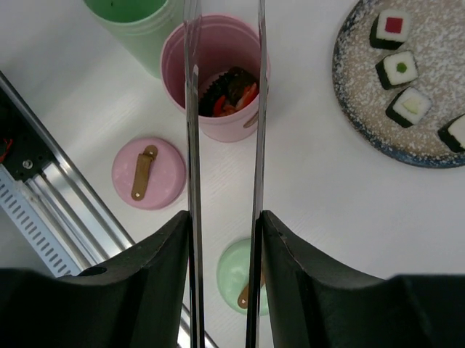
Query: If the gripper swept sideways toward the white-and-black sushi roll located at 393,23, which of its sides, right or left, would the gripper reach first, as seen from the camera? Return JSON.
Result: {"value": "left"}
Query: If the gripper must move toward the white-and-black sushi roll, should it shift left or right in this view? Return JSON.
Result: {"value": "right"}
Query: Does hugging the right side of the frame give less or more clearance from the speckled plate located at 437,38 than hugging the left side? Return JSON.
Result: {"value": "less"}
